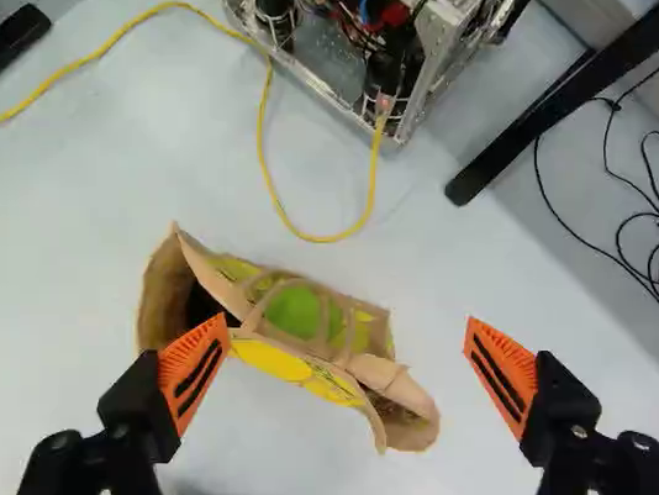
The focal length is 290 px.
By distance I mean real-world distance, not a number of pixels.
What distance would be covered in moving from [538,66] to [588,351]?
0.770 meters

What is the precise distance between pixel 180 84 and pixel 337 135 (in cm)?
41.4

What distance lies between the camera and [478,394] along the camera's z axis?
67.6 centimetres

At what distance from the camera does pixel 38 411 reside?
26.58 inches

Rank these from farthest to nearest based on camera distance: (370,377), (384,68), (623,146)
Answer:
(623,146), (384,68), (370,377)

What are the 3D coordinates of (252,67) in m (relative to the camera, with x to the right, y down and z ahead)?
(-0.195, -0.461, 0.787)

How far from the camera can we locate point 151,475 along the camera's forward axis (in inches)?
3.60

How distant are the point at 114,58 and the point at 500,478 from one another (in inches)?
55.62

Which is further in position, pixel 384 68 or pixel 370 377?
pixel 384 68

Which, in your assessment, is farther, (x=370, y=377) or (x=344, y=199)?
(x=344, y=199)

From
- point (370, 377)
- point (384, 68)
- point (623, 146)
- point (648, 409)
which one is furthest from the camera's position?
point (623, 146)

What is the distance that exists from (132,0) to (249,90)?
406 mm

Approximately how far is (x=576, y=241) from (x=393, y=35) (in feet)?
2.181

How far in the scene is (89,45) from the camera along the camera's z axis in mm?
798

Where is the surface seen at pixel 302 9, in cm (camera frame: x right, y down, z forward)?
(-6.1, -55.7, 71.4)

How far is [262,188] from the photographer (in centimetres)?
74.5

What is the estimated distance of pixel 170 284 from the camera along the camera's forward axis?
481mm

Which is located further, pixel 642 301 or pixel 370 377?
pixel 642 301

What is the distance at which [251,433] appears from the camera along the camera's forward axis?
670 mm

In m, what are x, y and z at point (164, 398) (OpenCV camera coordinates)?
(-0.065, 0.060, 0.119)

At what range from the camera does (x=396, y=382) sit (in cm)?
42.9

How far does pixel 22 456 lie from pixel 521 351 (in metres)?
1.040

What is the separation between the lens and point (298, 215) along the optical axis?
2.415 feet
